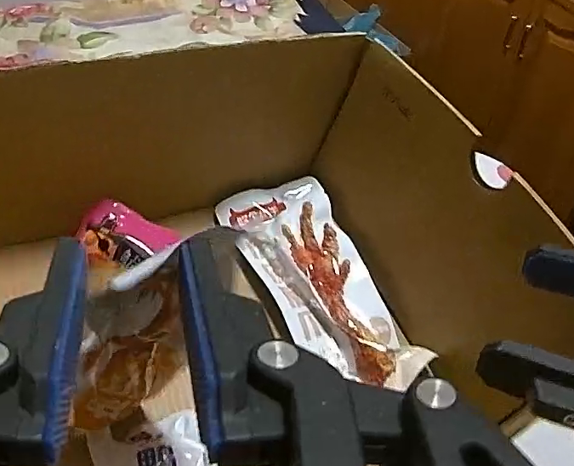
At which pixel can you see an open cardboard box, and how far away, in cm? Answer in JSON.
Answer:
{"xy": [106, 143], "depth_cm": 27.6}

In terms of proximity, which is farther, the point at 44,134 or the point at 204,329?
the point at 44,134

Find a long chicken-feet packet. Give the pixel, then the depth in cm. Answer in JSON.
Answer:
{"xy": [319, 279], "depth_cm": 31.3}

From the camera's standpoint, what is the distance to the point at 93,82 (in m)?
0.245

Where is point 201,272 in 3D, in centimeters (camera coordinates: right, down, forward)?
(-1.7, 0.8, 10.8)

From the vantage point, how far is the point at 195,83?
0.277 metres

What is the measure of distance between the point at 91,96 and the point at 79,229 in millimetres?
95

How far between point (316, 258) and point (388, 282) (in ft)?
0.173

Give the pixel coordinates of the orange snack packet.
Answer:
[132,347]

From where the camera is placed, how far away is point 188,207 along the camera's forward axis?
344 mm

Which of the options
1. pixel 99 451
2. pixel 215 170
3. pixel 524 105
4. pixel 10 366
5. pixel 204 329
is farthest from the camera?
pixel 524 105

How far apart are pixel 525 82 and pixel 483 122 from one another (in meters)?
0.221

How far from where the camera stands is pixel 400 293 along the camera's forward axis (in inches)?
12.87

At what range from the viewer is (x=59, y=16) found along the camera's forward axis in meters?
1.019

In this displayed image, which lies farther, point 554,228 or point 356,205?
point 356,205

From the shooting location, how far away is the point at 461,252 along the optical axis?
0.929ft

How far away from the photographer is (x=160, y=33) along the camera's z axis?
1063 millimetres

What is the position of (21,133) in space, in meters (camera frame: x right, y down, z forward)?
(-0.137, -0.050, 0.243)

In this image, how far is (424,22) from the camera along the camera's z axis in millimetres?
1606

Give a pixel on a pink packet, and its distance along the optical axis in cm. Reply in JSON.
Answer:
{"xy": [127, 236], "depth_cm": 29.0}

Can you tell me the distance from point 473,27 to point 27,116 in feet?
4.881
